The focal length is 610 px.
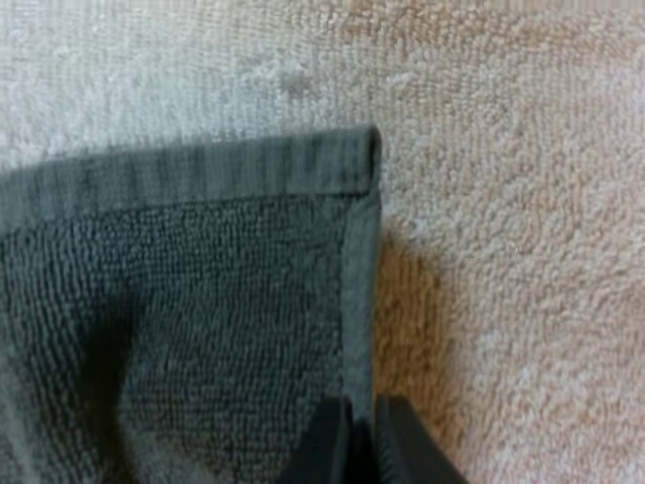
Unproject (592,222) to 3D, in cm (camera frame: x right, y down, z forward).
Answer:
(7.2, -0.8, 17.0)

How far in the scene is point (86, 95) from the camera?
16.3 centimetres

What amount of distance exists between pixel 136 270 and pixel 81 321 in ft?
0.054

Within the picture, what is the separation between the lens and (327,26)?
0.166m

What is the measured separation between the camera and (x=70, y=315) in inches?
5.51

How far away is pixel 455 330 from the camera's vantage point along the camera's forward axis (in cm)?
16.8

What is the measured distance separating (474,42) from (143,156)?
0.303 ft

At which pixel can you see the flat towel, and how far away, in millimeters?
(202, 303), 143 millimeters

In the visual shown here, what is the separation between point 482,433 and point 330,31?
0.116 m

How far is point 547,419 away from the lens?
17.0cm

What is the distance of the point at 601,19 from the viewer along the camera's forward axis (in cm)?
16.9

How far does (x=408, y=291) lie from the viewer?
16.7cm

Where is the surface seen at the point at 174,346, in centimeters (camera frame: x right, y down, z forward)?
(-3.6, 2.2, 14.2)

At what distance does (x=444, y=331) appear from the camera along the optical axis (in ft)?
0.552

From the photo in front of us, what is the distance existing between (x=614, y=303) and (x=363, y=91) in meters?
0.090
